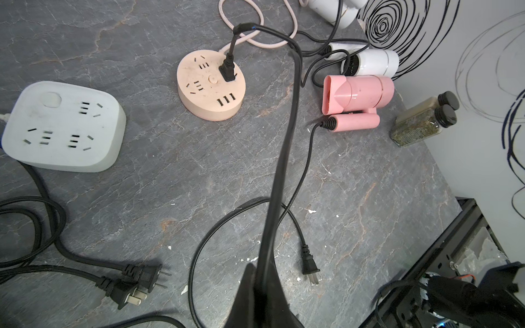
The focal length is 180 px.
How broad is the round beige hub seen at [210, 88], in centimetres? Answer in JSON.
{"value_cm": 10.7}
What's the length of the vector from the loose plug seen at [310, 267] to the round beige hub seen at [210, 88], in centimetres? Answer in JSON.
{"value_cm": 30.3}
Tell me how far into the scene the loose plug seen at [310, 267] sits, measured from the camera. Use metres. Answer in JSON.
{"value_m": 0.280}
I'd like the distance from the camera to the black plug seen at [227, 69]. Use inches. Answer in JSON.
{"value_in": 11.4}
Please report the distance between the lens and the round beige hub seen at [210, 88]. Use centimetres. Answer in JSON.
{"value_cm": 29.2}
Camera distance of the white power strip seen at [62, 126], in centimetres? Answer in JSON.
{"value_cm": 21.5}
